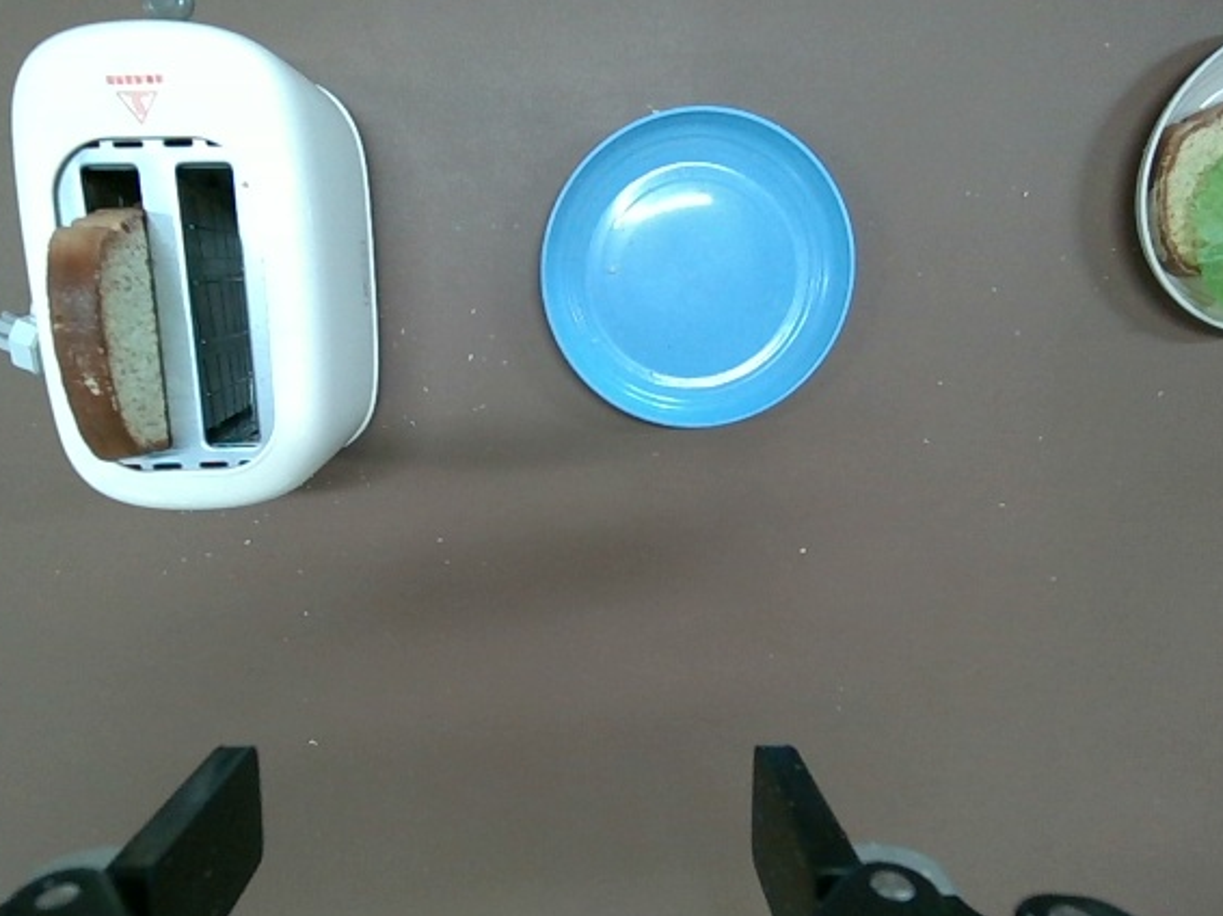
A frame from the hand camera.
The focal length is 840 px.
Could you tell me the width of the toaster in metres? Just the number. 0.178
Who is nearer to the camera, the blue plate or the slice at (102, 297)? slice
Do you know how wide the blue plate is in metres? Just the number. 0.197
